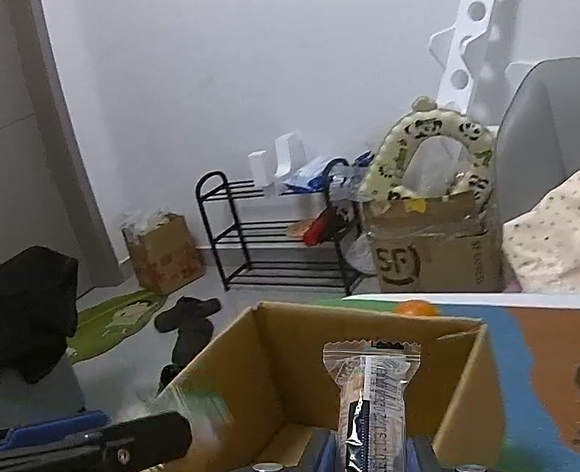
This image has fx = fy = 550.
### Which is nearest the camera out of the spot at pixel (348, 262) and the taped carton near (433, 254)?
It looks like the taped carton near (433, 254) is nearer.

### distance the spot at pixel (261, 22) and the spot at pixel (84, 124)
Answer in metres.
It comes to 1.13 m.

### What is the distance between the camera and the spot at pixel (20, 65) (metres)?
The camera is 2.49 m from the spot at pixel (20, 65).

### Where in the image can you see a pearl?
I can't spot any pearl.

